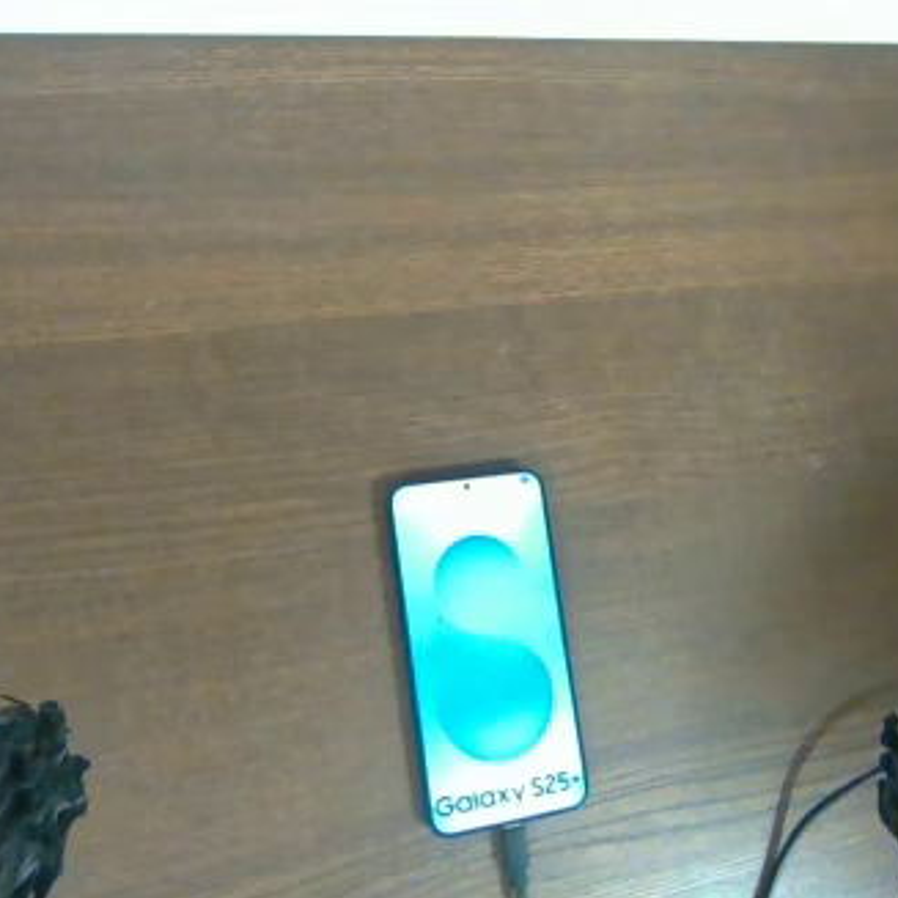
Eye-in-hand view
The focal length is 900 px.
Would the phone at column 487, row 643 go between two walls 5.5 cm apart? no
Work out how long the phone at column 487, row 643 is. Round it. about 16 cm
